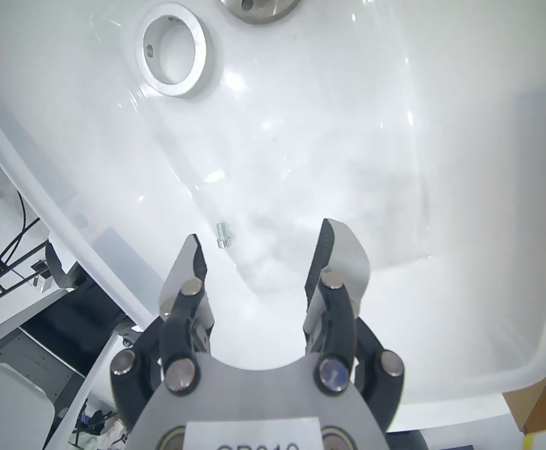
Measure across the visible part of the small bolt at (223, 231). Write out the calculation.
True size ≈ 2.7 cm
Endpoints: (223, 222), (224, 248)
Size in the image = √((224 - 223)² + (248 - 222)²) = 26 px
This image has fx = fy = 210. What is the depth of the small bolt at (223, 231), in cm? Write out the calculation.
Distance = focal length × true size / size in the image = 210 × 2.7 / 26 = 21.8 cm
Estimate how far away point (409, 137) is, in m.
0.14
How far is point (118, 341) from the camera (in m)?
0.64
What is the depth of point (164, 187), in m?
0.19
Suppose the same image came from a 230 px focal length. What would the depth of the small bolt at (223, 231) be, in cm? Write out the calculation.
Distance = focal length × true size / size in the image = 230 × 2.7 / 26 = 23.9 cm
